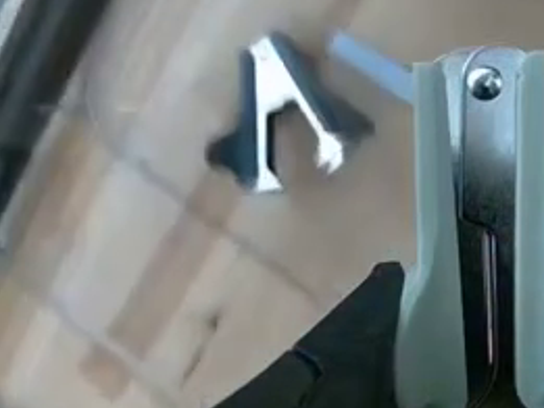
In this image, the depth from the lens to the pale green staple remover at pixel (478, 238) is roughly 9.3 cm.
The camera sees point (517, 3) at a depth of 22.1 cm.
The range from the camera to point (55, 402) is 34.4 cm.
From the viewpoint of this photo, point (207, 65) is 28.1 cm away.
